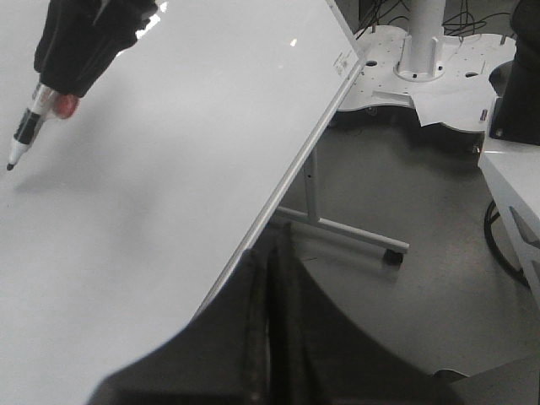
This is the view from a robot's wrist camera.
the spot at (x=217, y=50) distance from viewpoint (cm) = 52.7
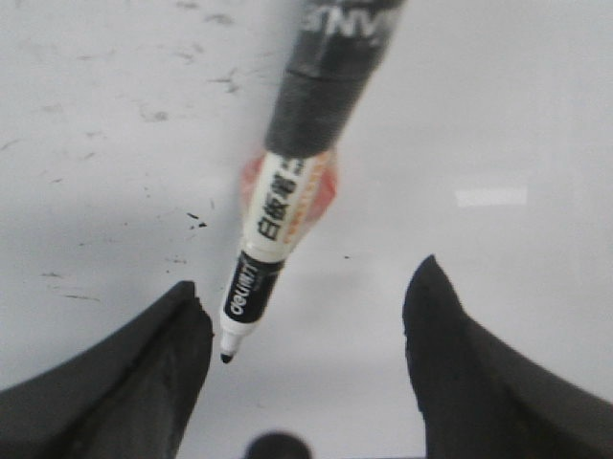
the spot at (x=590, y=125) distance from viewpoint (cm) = 13.9
